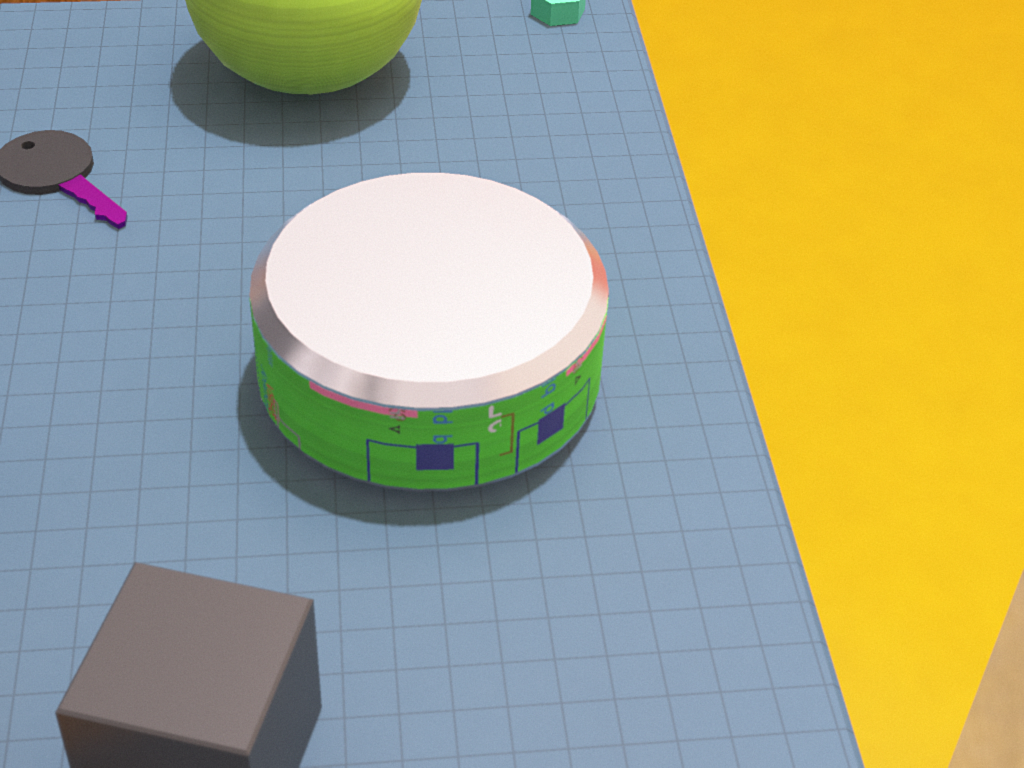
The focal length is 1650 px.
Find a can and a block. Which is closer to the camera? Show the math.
Can: at (428, 331), depth: about 37.4 cm
Block: at (195, 677), depth: about 30.1 cm
Depths: 30.1 < 37.4
Closer: block
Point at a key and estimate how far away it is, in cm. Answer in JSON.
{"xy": [56, 171], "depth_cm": 46.6}
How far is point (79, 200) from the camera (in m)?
0.459
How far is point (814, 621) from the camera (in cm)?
36.1
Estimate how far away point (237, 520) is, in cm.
37.7
